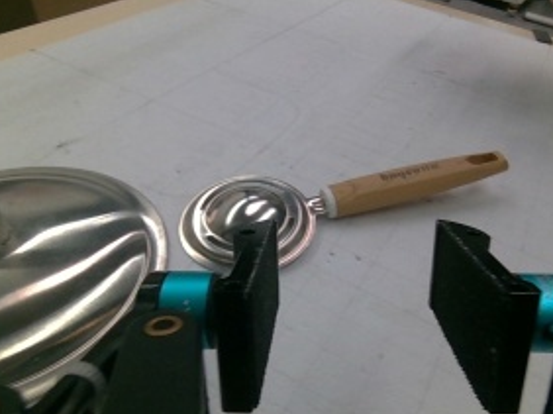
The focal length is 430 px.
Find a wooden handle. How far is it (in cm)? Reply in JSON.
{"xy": [375, 191], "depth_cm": 24.6}
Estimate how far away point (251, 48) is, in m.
0.404
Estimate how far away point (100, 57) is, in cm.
35.7
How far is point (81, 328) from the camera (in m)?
0.178
